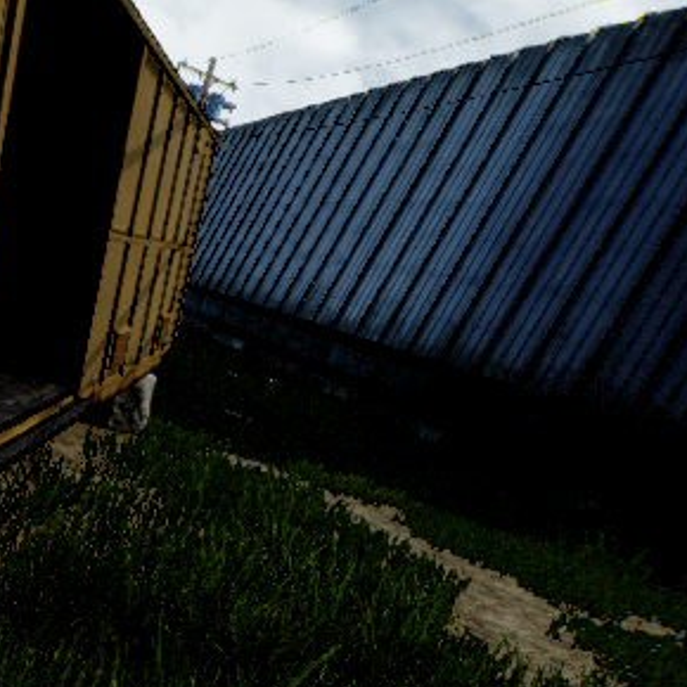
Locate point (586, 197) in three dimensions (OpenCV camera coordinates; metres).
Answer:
(5.31, -3.21, 19.10)

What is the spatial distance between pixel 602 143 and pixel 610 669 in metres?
15.1

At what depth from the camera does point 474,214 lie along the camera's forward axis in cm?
2216

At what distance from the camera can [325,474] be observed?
416 inches

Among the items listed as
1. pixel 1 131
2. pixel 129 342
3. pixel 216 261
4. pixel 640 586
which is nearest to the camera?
pixel 1 131

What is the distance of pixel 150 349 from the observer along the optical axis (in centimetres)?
989

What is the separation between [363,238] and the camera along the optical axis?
86.6 ft

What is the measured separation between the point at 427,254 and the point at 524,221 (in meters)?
3.17

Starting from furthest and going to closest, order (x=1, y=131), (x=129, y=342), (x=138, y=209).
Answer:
(x=129, y=342) > (x=138, y=209) > (x=1, y=131)

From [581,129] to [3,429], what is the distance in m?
18.5

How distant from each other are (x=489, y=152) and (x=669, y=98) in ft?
17.2

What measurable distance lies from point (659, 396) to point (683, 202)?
4.25m

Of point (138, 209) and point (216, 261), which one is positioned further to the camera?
point (216, 261)

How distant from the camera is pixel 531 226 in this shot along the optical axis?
20055 mm

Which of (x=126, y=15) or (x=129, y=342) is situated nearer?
(x=126, y=15)

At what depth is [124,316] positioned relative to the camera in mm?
7878

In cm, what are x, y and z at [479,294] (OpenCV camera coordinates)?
(320, -111, 2017)

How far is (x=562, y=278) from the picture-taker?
1828 cm

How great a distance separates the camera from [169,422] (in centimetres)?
1053

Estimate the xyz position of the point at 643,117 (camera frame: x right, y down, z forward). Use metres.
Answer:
(6.43, -4.93, 19.09)

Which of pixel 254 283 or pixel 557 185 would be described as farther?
pixel 254 283

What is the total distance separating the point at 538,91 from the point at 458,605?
18.3m

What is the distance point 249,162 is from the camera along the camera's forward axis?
131 feet
